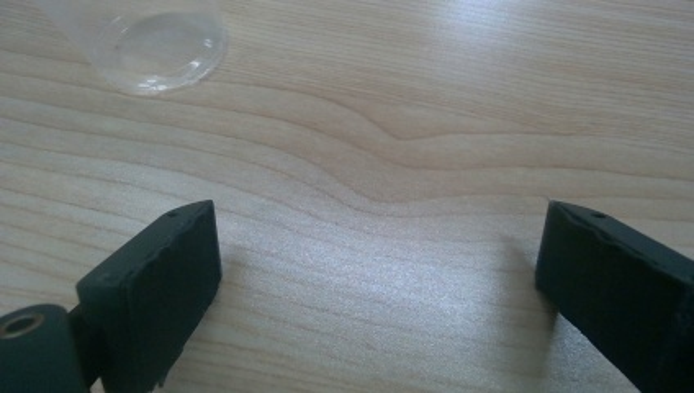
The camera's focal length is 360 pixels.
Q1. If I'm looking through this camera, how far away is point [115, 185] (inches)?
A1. 4.4 in

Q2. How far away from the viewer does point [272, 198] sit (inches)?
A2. 4.3 in

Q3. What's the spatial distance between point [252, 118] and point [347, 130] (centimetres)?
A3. 3.4 cm

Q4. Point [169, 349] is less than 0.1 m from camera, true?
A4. yes

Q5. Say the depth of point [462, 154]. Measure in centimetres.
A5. 11.8 cm

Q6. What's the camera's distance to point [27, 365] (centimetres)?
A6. 4.7 cm

